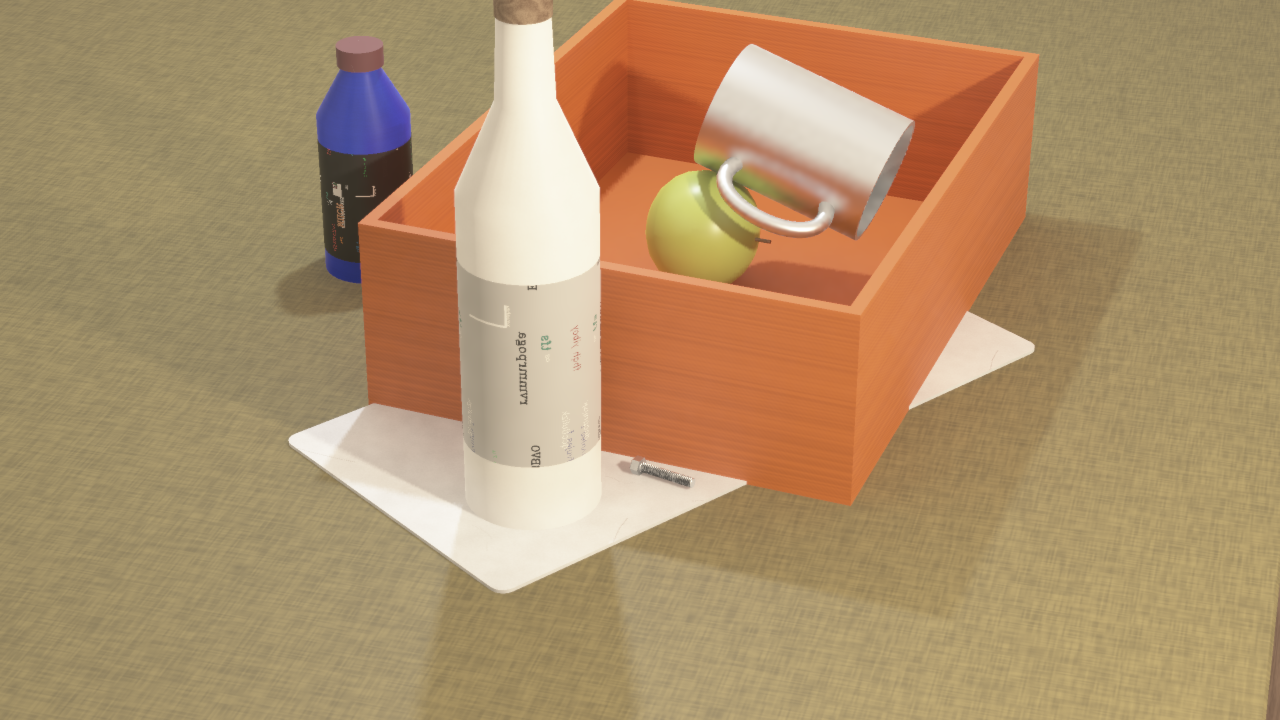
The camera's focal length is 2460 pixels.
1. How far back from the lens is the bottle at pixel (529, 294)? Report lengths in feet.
4.2 ft
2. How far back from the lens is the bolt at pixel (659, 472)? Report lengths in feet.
4.5 ft
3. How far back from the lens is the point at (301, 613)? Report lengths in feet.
4.2 ft
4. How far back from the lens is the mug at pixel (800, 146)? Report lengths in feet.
5.0 ft
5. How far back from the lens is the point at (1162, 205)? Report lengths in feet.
5.6 ft
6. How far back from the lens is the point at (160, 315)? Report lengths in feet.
5.1 ft
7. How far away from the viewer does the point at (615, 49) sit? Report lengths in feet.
5.6 ft
